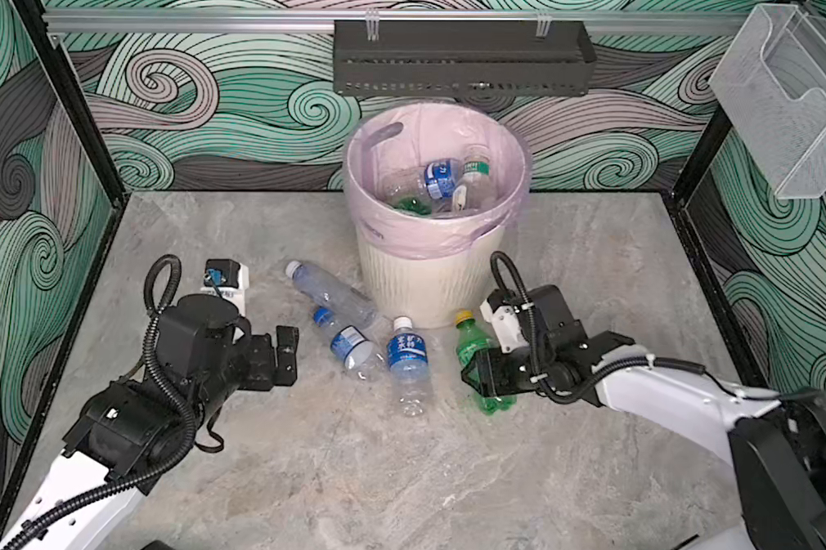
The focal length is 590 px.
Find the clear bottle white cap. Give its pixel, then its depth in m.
(326, 290), 1.025 m
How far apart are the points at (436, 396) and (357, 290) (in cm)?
22.0
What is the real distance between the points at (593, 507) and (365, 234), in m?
0.505
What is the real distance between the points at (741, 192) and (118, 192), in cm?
121.6
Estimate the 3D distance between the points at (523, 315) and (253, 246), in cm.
58.9
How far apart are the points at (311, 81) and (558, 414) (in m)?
0.708
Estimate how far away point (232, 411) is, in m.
0.933
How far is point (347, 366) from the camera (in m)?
0.941
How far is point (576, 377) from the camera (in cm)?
66.1
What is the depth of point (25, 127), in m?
0.964
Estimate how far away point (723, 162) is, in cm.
114.2
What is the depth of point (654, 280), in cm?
109.7
